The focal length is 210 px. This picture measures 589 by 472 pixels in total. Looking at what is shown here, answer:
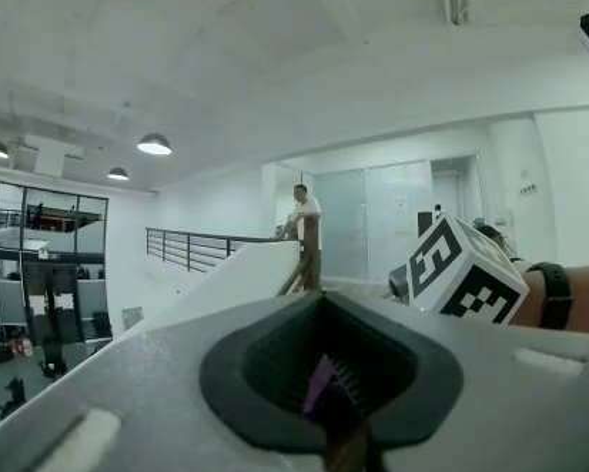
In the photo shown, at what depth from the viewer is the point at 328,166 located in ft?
13.744

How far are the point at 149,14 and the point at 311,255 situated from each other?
3579mm

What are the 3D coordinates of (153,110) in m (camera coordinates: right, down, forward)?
(-2.818, -2.260, 3.347)

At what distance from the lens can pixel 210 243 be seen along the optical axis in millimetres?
4089

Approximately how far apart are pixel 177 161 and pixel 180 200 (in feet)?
3.093

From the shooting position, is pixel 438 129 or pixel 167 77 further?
pixel 167 77

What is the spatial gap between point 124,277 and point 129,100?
495.4 cm

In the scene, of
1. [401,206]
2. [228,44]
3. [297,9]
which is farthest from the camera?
[401,206]

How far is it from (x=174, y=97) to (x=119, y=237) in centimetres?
460.7

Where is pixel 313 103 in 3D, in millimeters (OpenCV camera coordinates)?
(211, -1664, 2364)

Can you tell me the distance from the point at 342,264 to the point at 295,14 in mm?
4164

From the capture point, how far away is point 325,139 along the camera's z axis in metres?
2.292

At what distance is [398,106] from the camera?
1.758m

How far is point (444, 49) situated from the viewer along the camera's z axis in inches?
53.25

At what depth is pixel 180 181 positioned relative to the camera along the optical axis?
4.473 metres

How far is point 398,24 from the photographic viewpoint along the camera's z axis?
5.083 feet

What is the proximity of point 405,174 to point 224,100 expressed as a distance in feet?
11.634

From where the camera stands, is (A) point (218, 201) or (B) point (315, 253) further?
(A) point (218, 201)

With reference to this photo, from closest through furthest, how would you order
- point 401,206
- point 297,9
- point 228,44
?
point 297,9 < point 228,44 < point 401,206

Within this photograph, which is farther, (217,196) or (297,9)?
(217,196)

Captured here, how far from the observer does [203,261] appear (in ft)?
13.897

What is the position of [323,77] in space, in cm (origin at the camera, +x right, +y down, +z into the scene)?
(33.4, -200.7, 224.7)

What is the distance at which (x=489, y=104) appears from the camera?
123.0 centimetres
